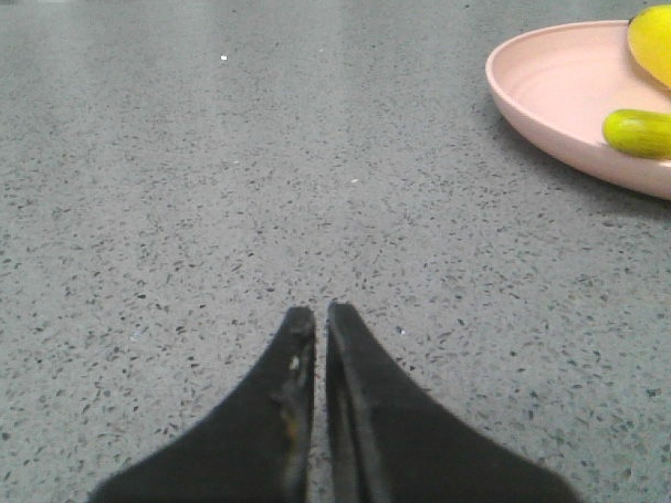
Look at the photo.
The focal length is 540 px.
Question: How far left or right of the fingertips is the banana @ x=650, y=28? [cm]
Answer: right by 19.2 centimetres

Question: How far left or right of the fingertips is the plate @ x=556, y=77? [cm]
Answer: right by 15.0 centimetres

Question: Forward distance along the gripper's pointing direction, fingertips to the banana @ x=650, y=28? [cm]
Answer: ~22.9 centimetres

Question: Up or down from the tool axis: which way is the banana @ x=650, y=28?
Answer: up

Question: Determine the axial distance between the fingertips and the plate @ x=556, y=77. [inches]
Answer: ~9.6 inches

